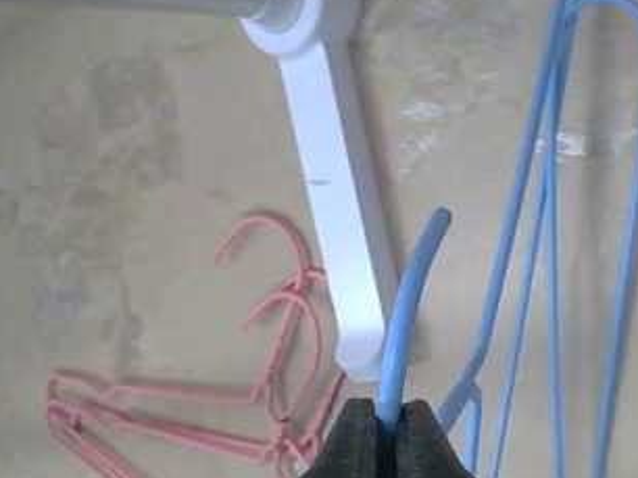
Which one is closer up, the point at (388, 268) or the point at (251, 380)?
the point at (388, 268)

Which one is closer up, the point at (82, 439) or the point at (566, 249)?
the point at (566, 249)

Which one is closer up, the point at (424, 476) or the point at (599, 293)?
the point at (424, 476)

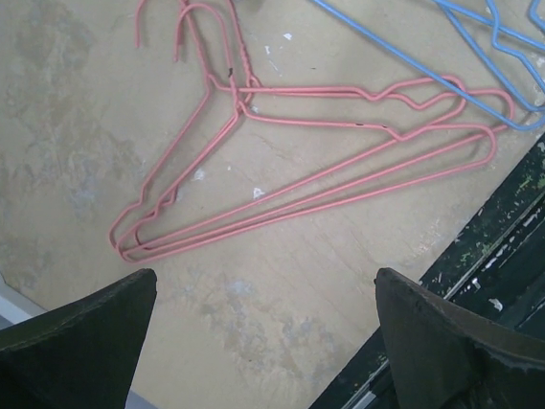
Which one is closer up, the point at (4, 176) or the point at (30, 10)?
the point at (30, 10)

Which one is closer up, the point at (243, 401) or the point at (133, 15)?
the point at (133, 15)

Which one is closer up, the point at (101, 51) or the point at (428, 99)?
the point at (428, 99)

